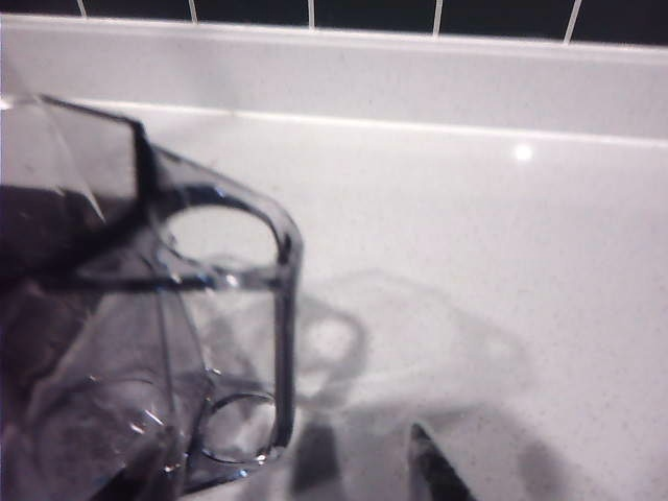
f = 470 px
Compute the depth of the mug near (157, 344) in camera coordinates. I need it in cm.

18.0cm

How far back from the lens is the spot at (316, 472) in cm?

14.8cm

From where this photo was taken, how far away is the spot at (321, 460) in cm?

15.1cm

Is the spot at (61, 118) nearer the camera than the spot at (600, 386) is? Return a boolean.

true

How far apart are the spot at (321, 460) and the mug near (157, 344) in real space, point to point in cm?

7.6cm

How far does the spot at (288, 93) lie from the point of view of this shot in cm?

31.9cm

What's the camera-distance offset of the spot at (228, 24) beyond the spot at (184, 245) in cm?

7.6cm

